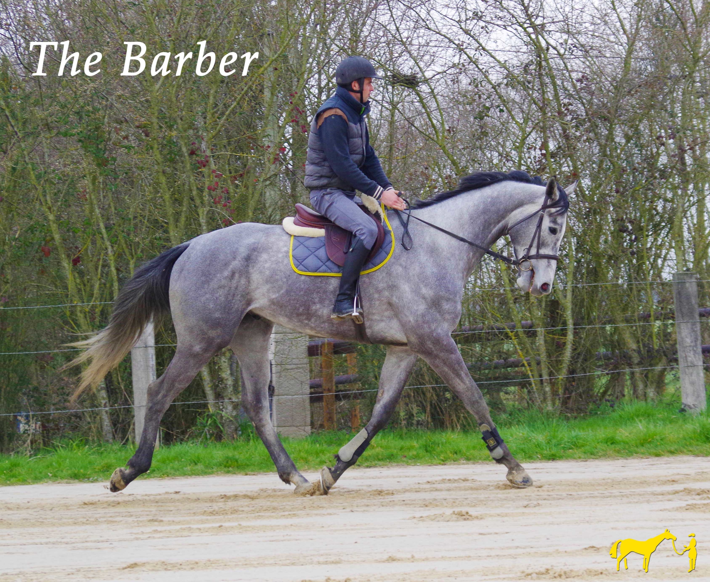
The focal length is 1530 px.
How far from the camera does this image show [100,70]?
15656 mm

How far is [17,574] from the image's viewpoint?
22.7ft

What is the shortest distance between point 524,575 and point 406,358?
512cm

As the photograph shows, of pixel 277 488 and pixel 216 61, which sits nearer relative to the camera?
pixel 277 488

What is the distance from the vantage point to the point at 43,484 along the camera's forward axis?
12.7 metres

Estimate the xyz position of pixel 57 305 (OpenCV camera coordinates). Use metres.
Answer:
(-2.88, 0.14, 14.82)

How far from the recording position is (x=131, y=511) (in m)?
9.97

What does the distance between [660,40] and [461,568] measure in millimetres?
10974

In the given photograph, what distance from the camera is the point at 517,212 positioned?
11141 millimetres

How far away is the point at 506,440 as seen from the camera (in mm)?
14078

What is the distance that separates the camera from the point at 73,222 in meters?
16.4

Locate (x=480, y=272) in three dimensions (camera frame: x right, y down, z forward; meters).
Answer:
(1.38, -0.20, 16.84)

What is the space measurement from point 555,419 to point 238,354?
514 cm

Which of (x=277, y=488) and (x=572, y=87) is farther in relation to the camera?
(x=572, y=87)

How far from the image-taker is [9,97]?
15.8 meters

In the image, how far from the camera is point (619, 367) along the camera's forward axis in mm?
17219

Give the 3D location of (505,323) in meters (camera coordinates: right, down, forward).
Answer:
(1.64, 0.36, 16.75)

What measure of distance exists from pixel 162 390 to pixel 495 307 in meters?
6.32

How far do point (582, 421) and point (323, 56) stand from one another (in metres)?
5.00

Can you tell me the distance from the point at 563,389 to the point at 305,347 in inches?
115

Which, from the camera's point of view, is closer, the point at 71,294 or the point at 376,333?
the point at 376,333
